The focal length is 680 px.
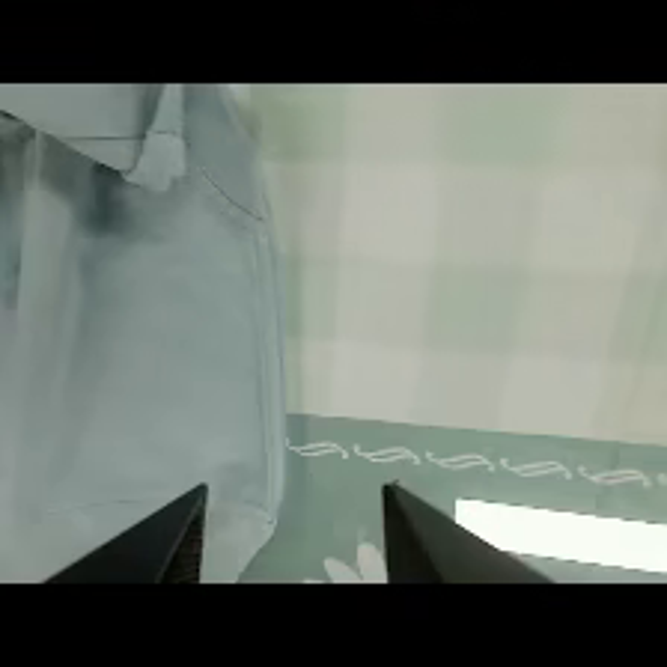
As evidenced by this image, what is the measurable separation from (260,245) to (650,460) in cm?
21.5

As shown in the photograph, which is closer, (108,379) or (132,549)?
(132,549)

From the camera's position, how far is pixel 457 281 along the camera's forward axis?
307 mm

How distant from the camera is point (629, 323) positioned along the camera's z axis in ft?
0.997

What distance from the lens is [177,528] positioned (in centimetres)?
15.9

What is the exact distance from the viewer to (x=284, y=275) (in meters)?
0.318

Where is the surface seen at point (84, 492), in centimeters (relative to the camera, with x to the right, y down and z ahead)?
(-11.9, 7.1, 39.7)

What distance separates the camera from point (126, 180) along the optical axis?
1.004 ft

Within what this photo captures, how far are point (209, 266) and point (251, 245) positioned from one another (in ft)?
0.076

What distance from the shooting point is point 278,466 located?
36.9 centimetres

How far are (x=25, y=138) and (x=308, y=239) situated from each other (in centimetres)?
13.4

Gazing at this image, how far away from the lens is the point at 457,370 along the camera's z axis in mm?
327

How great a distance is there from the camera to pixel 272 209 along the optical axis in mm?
305

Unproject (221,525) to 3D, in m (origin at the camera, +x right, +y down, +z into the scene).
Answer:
(-0.039, 0.090, 0.394)

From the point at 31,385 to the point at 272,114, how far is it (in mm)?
193

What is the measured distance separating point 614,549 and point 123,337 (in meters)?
0.278

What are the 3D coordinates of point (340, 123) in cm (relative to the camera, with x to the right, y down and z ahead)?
(2.1, -10.3, 28.5)

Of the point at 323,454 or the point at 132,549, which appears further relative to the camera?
the point at 323,454

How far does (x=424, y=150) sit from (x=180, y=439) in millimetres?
193

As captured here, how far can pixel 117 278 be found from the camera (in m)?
0.332

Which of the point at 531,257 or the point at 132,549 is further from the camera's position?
the point at 531,257
